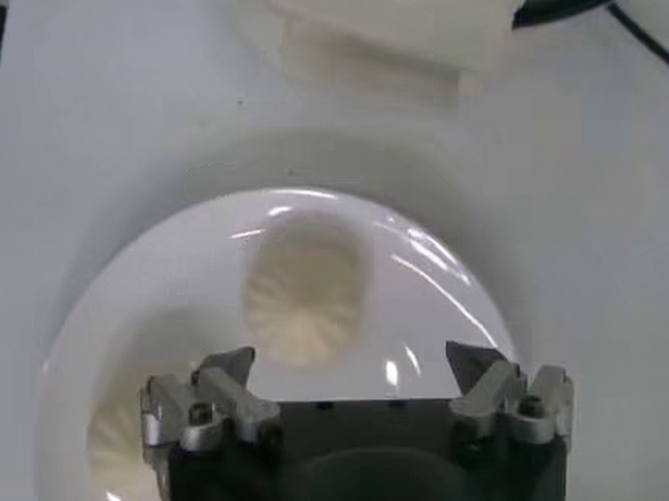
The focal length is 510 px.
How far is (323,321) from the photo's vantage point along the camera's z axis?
308mm

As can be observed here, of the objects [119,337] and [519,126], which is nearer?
[119,337]

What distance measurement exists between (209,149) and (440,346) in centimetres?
21.0

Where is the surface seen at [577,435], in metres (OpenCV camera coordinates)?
(0.179, 0.136, 0.370)

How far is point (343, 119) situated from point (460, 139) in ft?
0.286

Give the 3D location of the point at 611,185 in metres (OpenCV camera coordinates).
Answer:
(0.210, -0.050, 0.381)

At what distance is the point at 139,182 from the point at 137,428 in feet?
0.522

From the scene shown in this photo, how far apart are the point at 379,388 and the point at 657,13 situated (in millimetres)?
362

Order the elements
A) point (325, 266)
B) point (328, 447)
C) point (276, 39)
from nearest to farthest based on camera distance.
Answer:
point (328, 447) < point (325, 266) < point (276, 39)

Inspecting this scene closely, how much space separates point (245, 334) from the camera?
1.123 feet

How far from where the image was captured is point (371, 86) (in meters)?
0.364

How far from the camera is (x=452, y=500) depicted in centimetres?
12.2

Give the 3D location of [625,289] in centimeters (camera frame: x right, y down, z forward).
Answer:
(21.9, 2.9, 37.8)

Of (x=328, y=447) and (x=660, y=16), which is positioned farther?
(x=660, y=16)

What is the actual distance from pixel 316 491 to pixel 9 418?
0.294 metres

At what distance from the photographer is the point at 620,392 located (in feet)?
1.229

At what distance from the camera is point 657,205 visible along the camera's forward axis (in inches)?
15.11

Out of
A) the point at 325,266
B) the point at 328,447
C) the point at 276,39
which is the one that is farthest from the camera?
the point at 276,39

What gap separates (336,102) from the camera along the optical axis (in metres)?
0.362

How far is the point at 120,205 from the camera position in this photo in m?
0.343

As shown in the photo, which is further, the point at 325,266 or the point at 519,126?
the point at 519,126

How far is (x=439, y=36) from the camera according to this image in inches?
6.62

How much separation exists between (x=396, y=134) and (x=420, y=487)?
0.280m
